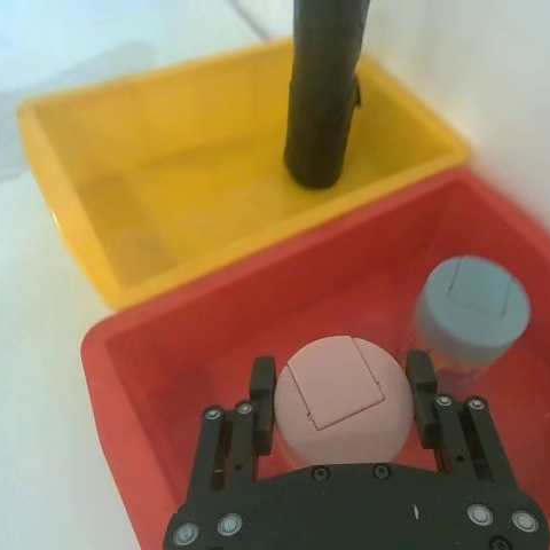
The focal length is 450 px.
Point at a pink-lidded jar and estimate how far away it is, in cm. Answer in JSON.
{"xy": [337, 401], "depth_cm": 15.6}
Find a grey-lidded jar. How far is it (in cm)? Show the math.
Position in the image: (471, 314)
Edge pixels: (426, 283), (500, 356)
Size in pixels = √((500 - 426)² + (356 - 283)²) = 104 px
True size ≈ 4.6 cm
Depth = focal length · true size / size in pixels = 450 · 4.6 / 104 = 19.9 cm
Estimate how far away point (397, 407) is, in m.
0.159
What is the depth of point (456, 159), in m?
0.281
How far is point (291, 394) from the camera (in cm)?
15.8
